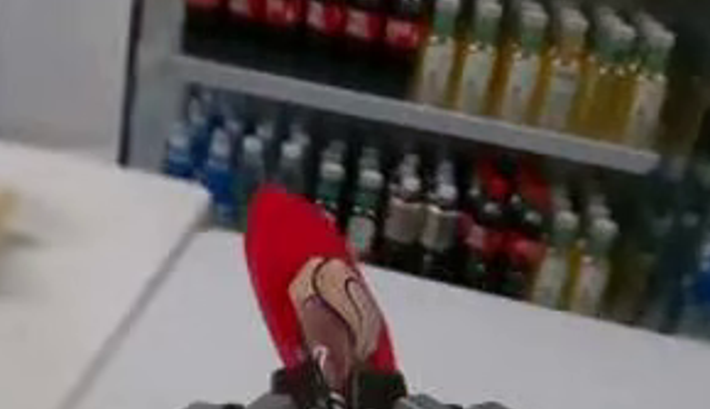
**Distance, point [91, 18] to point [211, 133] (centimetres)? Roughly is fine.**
72 centimeters.

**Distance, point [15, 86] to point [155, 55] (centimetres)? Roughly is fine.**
86 centimeters.

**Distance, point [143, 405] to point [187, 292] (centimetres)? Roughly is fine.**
13 centimeters.

